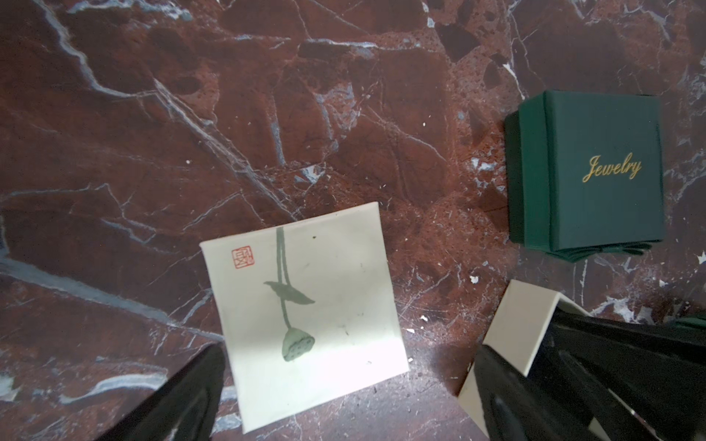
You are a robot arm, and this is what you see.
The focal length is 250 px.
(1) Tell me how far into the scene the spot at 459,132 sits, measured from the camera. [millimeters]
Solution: It's about 164 mm away.
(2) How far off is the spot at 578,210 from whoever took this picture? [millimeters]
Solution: The depth is 139 mm.
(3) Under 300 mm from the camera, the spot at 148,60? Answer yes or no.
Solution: yes
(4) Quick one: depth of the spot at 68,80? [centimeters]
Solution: Roughly 12.2 cm.
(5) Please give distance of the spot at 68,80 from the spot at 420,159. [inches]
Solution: I'd say 7.5 in.
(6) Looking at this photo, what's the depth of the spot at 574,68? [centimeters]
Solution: Close to 18.3 cm.
